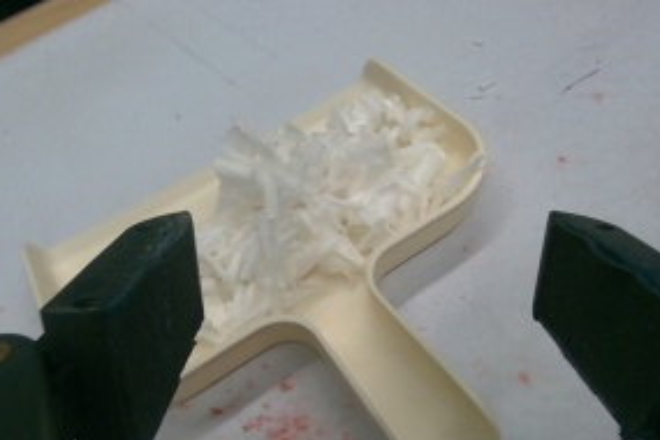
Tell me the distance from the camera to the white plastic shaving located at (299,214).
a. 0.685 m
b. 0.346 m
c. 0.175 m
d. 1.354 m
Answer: c. 0.175 m
